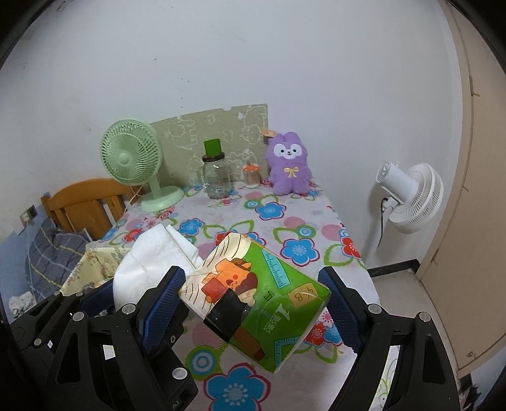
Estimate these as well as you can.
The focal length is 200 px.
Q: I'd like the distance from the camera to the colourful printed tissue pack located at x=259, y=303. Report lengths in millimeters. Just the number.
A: 94
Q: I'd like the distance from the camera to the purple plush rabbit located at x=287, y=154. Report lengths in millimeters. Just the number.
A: 581
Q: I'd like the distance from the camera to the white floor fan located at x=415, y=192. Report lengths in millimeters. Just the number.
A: 508
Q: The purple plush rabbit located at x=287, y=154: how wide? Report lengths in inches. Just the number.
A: 4.7
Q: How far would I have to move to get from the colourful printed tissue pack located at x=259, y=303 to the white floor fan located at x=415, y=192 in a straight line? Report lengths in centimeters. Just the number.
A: 72.5
